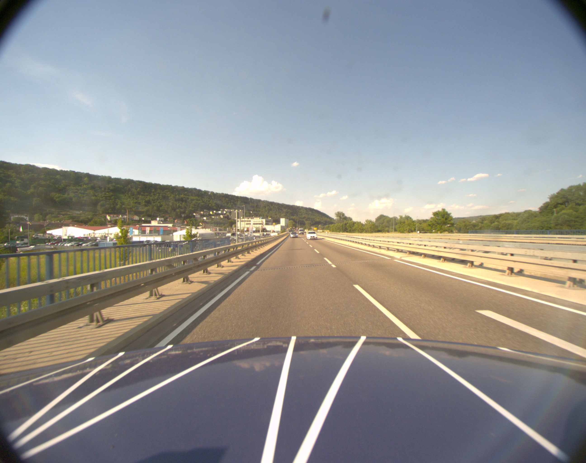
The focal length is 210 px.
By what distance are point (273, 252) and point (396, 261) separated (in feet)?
31.0

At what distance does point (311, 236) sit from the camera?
1558 inches

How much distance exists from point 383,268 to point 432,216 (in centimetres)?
4691

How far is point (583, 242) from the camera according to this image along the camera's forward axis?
12.2 metres

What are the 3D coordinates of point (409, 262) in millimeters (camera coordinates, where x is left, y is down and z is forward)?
(-6084, 1515, 10827)

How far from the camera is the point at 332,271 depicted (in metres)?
9.41

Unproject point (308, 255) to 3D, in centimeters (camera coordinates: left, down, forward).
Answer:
(-115, 175, 1636)

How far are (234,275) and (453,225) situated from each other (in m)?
52.8

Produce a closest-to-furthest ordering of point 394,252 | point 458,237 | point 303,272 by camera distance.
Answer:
1. point 303,272
2. point 394,252
3. point 458,237

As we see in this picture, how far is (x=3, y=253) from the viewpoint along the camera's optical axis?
49.2 ft

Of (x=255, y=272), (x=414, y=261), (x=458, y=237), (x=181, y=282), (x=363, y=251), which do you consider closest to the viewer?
(x=181, y=282)

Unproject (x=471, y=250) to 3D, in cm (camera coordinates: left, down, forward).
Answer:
(-761, 72, 882)

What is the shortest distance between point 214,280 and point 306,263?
249 inches

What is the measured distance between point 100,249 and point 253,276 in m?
50.8

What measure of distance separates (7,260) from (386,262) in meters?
26.5

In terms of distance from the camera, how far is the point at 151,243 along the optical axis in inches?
2449

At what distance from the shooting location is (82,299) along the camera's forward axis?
313 centimetres

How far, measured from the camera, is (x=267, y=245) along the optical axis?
76.0ft

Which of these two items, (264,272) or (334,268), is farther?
(334,268)

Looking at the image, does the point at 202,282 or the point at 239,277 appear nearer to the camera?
the point at 202,282

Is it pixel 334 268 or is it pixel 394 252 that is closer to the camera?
pixel 334 268

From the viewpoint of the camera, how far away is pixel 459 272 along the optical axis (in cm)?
788

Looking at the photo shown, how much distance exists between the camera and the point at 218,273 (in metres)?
8.17
